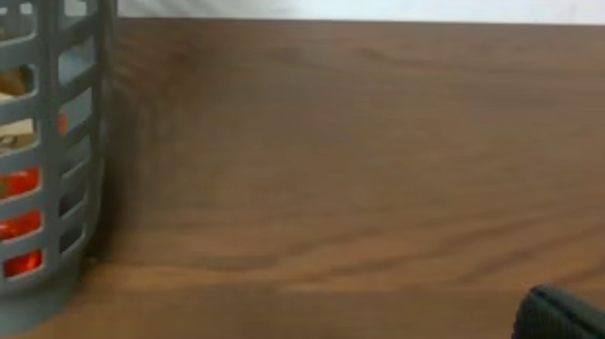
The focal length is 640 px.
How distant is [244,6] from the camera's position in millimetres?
602

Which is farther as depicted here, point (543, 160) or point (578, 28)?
point (578, 28)

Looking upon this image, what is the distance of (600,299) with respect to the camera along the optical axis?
1.188ft

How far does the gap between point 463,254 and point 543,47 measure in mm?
320

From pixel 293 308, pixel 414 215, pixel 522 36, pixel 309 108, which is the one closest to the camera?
pixel 293 308

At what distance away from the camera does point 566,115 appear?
1.690 ft

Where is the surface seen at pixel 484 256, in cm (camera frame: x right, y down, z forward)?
(9.8, 4.7, 37.7)

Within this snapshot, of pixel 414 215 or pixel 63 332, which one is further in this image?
pixel 414 215

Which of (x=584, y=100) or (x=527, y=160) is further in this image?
(x=584, y=100)

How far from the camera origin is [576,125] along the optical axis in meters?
0.51

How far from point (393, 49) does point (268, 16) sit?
125mm

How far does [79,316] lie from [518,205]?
10.62 inches

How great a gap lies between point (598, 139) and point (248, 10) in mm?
314

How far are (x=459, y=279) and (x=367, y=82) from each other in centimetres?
21.3

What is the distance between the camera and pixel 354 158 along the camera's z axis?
44.0cm

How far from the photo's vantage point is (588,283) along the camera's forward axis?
37.0cm

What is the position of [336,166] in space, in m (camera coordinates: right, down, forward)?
(0.021, -0.003, 0.429)

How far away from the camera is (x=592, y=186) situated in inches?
17.47

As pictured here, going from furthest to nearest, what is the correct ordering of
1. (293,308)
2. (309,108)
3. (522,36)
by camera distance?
(522,36) > (309,108) > (293,308)

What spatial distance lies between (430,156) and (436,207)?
0.05 metres

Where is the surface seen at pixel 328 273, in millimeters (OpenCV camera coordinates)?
(12, 54, 351)

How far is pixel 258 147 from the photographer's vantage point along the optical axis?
1.437ft

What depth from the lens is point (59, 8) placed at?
19.2cm
